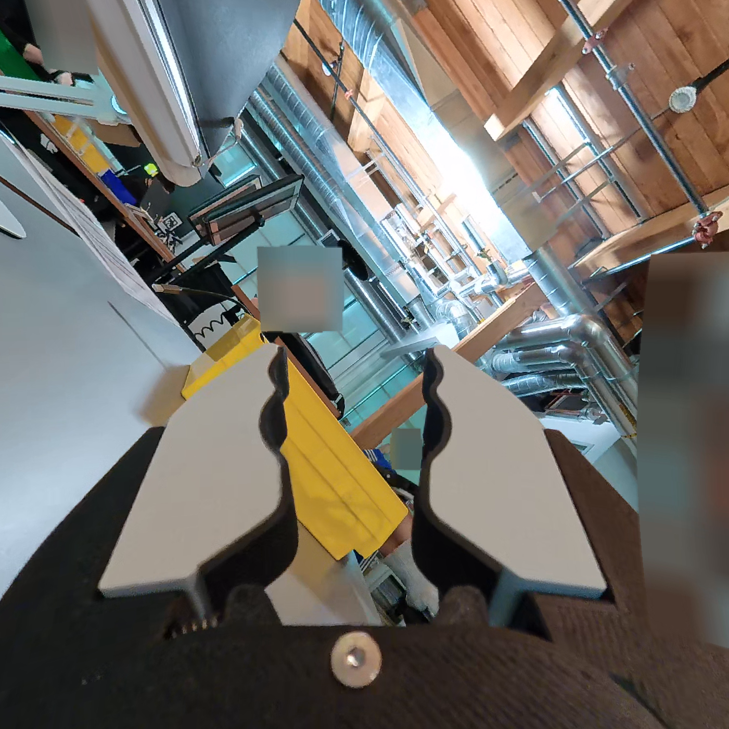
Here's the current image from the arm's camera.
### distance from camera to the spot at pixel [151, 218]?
383.2 centimeters

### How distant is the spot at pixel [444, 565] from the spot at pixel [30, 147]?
288.9 centimeters

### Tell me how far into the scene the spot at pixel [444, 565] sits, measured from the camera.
7.1 centimeters

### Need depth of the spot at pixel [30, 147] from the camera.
212.8 centimeters

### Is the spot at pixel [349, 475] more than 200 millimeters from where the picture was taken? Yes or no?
yes

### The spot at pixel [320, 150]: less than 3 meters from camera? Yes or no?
no

